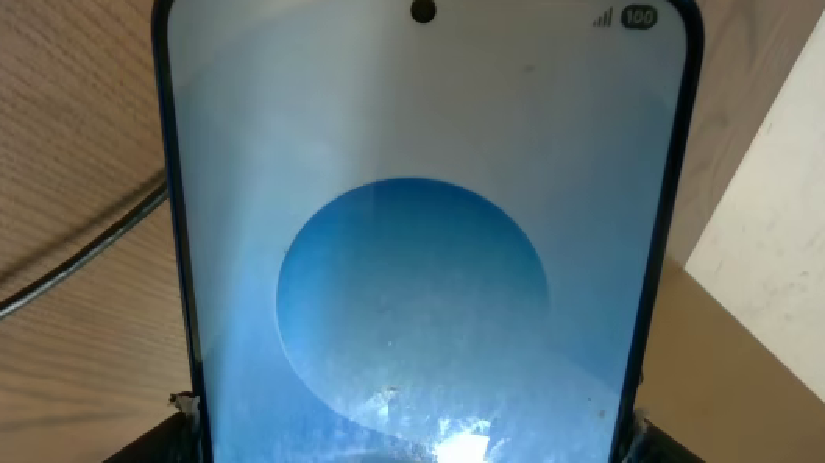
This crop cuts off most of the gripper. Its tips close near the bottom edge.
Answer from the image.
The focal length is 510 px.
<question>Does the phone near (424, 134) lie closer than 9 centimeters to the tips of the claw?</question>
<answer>yes</answer>
